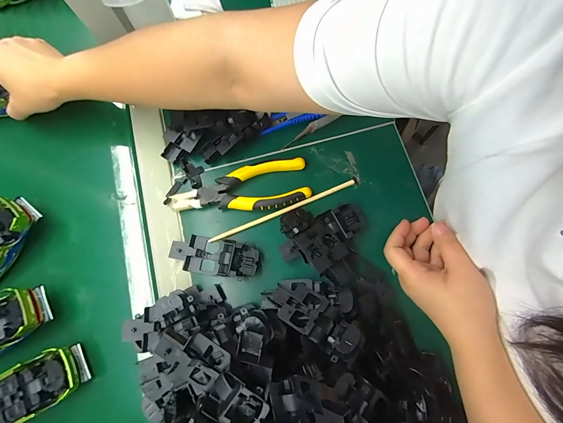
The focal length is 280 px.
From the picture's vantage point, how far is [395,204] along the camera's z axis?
346 mm

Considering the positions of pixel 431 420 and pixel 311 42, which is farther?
pixel 431 420

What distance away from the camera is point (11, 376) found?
0.29 m

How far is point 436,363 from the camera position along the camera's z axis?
0.29 meters

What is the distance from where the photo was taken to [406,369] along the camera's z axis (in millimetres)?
283

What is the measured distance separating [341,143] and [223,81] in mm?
173

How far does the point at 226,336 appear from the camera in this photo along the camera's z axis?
248 millimetres

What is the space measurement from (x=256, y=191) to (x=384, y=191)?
0.16 meters

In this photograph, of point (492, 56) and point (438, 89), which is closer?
point (492, 56)

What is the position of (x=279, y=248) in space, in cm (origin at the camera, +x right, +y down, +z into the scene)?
(-0.2, 4.4, 33.0)

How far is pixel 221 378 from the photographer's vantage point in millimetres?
233

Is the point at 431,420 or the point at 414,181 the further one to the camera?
the point at 414,181

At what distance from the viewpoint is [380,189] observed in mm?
352

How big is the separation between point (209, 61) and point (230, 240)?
19.0 centimetres

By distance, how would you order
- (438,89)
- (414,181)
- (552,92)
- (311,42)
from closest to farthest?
(552,92) → (438,89) → (311,42) → (414,181)

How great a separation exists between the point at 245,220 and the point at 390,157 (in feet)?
0.66

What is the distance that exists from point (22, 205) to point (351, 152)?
40.5 cm

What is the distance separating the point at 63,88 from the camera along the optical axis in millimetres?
312

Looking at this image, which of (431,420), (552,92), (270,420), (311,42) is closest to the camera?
(552,92)

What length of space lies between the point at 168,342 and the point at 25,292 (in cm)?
19.6

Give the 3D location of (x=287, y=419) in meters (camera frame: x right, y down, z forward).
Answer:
(0.005, 0.179, 0.242)

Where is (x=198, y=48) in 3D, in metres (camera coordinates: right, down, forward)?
(-0.070, -0.138, 0.238)

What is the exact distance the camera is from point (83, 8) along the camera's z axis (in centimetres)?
30.5
